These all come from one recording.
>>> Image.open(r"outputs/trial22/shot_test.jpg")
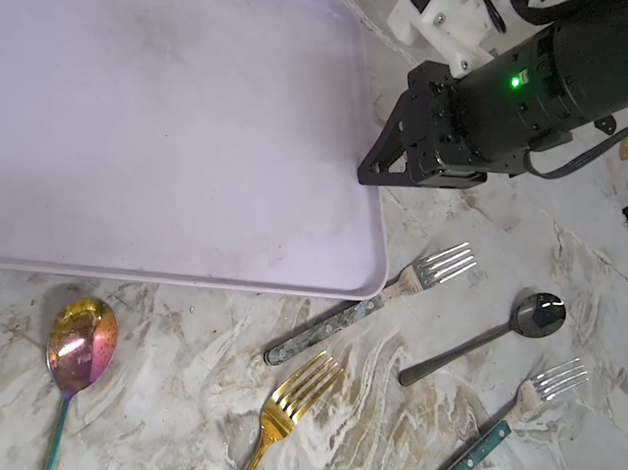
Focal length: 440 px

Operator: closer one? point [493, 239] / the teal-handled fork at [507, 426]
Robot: The teal-handled fork at [507, 426]
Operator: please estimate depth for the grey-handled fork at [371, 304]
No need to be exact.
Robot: 0.38 metres
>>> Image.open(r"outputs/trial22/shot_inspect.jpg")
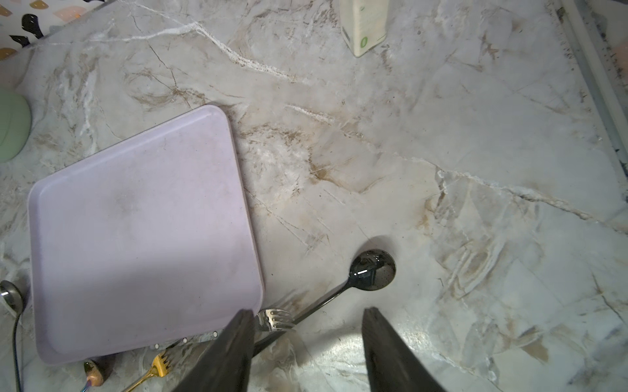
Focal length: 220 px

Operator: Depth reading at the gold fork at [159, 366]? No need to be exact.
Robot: 0.29 metres
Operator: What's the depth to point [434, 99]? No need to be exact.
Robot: 0.25 metres
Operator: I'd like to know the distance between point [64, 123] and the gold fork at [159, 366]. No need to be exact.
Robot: 0.40 metres
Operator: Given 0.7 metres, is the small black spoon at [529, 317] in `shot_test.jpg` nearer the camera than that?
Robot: Yes
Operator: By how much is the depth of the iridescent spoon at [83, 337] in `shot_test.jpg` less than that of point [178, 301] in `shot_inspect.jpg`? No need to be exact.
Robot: 0.07 metres
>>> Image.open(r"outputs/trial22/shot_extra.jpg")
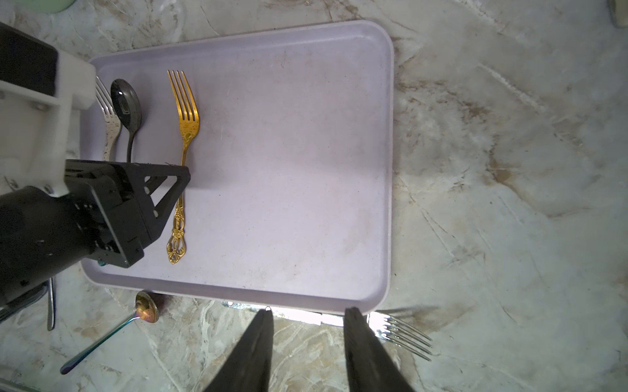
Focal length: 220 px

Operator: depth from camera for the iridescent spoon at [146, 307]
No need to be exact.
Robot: 0.27 metres
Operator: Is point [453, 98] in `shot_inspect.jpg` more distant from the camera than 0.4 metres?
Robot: No
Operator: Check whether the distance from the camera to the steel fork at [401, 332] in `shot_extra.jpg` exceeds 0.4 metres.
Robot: No
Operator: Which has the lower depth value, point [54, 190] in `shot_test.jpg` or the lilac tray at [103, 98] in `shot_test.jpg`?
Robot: Point [54, 190] in `shot_test.jpg`
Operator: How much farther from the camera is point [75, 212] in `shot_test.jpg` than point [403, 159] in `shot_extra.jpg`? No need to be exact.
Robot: 0.04 metres
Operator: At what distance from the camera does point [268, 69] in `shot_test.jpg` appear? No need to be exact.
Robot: 0.39 metres
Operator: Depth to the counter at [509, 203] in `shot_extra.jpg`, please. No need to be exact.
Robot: 0.20 metres
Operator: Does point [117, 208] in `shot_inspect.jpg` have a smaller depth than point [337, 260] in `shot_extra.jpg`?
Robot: No
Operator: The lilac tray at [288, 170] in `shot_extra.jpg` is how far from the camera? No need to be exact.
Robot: 0.24 metres
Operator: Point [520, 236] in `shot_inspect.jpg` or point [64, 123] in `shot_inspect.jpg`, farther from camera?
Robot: Point [64, 123] in `shot_inspect.jpg`
